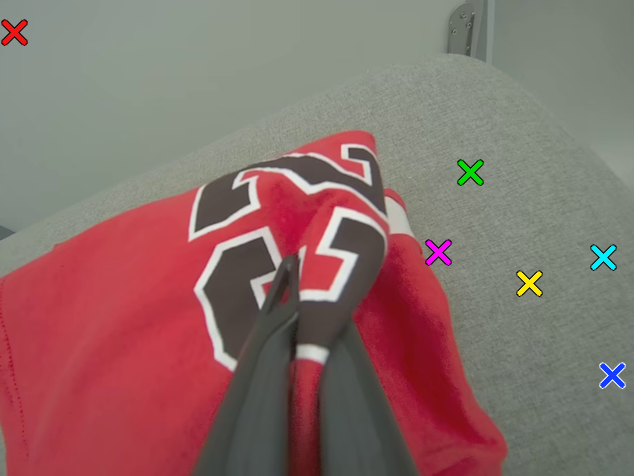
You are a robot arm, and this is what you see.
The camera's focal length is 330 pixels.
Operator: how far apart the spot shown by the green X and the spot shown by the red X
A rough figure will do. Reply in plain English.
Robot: The real-world distance between the spot shown by the green X and the spot shown by the red X is approximately 19 in.
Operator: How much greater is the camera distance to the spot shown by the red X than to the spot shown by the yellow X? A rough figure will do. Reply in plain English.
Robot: The depth gap between the spot shown by the yellow X and the farther spot shown by the red X is 7 in.
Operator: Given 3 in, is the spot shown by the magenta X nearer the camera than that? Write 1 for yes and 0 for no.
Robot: 0
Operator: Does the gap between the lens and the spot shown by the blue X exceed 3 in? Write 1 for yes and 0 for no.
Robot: 1
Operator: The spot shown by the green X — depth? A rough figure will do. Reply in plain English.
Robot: The camera is separated from the spot shown by the green X by 7 in.
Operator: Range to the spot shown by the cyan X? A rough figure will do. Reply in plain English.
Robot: In this image, the depth of the spot shown by the cyan X is roughly 6 in.
